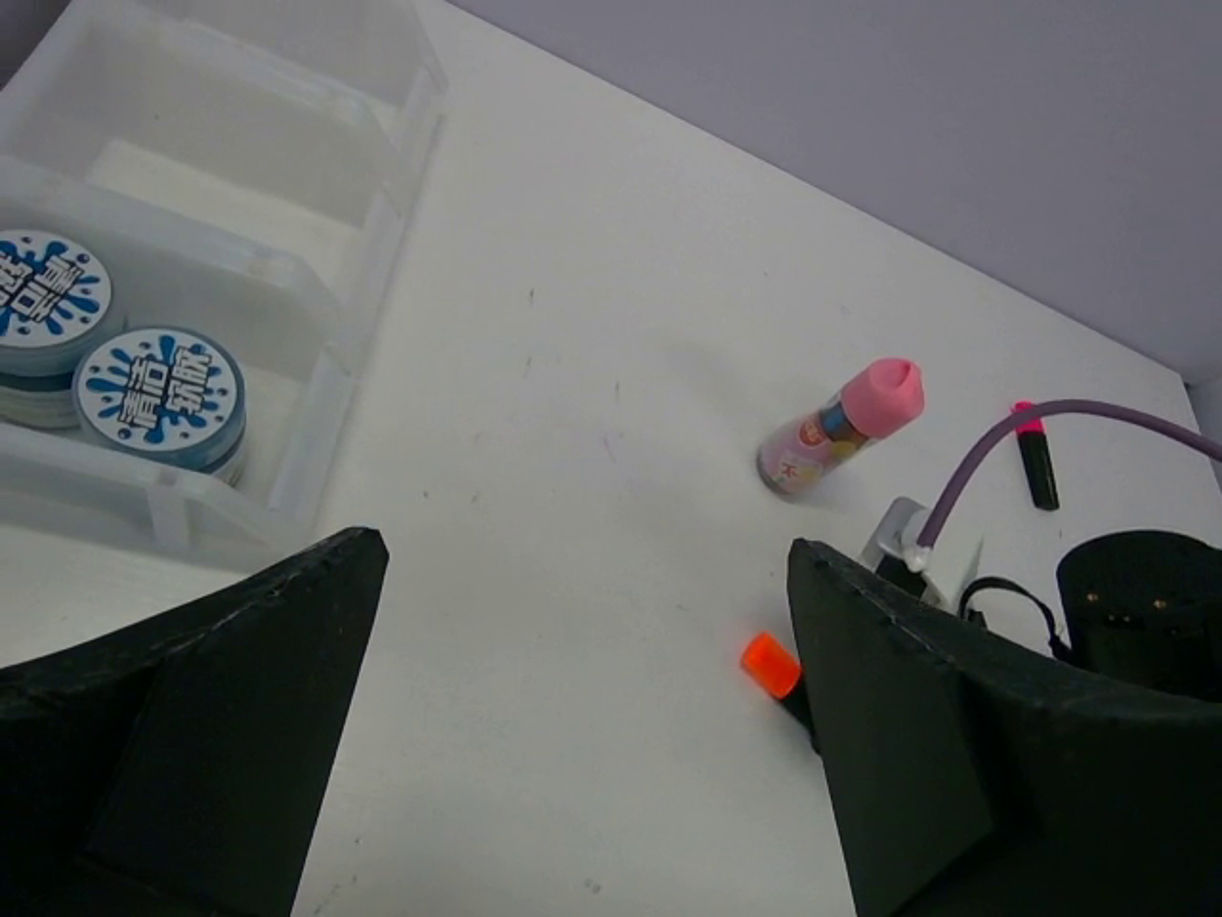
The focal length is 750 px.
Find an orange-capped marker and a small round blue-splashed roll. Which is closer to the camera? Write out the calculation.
Orange-capped marker: at (770, 663), depth ≈ 45.9 cm
Small round blue-splashed roll: at (159, 392), depth ≈ 31.3 cm
Depths: 31.3 < 45.9
Closer: small round blue-splashed roll
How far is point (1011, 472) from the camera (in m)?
0.671
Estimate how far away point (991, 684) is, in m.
0.074
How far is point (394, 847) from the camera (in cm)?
34.5
